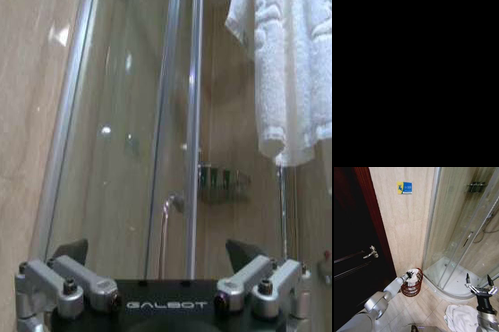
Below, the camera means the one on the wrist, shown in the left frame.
farther target (the point at <330, 125>, the point at <211, 143>) = point at <211, 143>
depth of the point at <232, 89> (inches) = 61.2
3D distance between the point at <309, 144> and the point at <232, 89> (inches) = 46.8
camera-nearest of the point at <34, 183> and the point at <309, 144> = point at <309, 144>
camera depth of the point at <187, 81> (inches) = 23.6
the point at <269, 105> depth (from camera) (inches) = 16.6
distance the point at <187, 81> to the point at <211, 143> (inches) = 38.4
